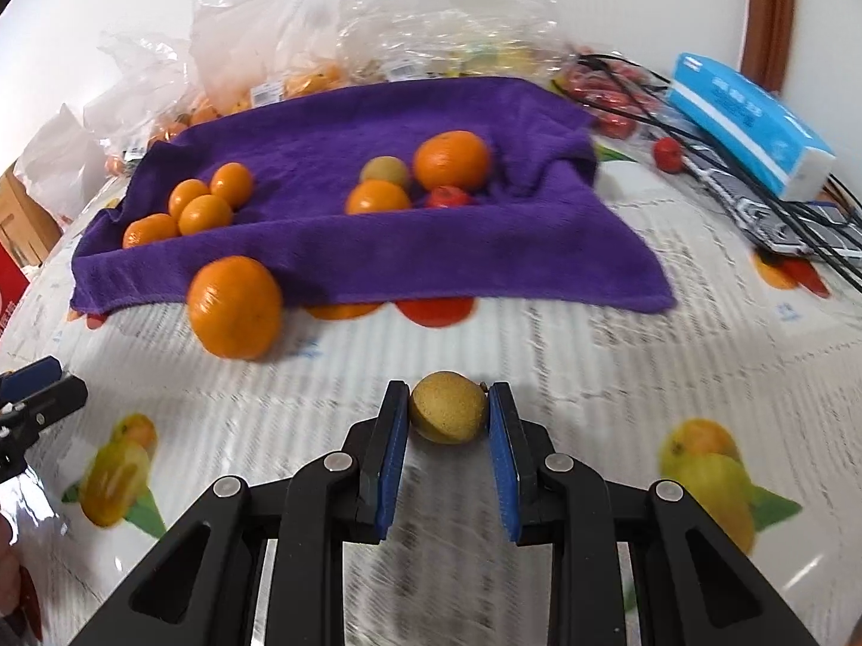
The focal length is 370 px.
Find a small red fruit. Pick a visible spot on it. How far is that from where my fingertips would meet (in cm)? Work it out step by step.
Where the fingertips would meet: at (451, 401), depth ≈ 12.9 cm
Small red fruit: at (446, 196), depth ≈ 17.4 cm
Ahead = object depth - fingertip depth = 17.4 - 12.9 = 4.5 cm
Right of the fingertips ≈ -0.2 cm
Down from the fingertips ≈ -8.7 cm
Total distance = √(ahead² + right² + down²) = √(4.5² + (-0.2)² + (-8.7)²) = 9.8 cm
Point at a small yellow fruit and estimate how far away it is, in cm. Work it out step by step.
Pixel: (446, 406)
Edge pixels: (442, 443), (453, 372)
Size in pixels = √((453 - 442)² + (443 - 372)²) = 72 px
True size ≈ 2.2 cm
Distance from the camera = focal length · true size / size in pixels = 370 · 2.2 / 72 = 11.3 cm
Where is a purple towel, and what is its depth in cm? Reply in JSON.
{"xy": [535, 237], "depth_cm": 14.0}
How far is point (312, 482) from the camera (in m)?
0.066
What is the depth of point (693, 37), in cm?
33.1
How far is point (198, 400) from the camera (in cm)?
13.1
